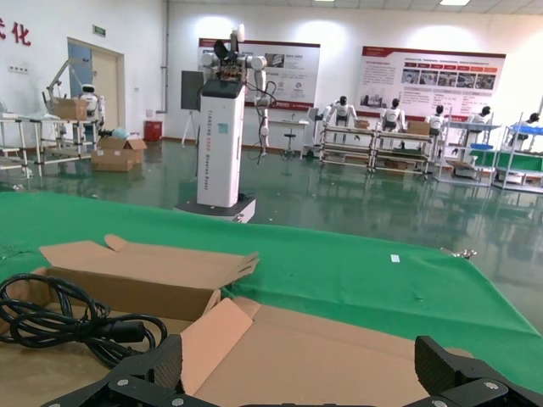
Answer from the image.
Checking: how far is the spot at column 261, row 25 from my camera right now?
Depth: 625.3 cm.

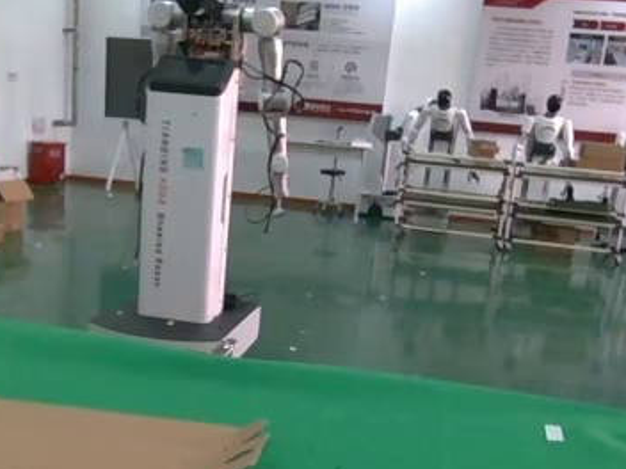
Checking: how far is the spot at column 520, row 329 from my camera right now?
Depth: 389.7 cm.

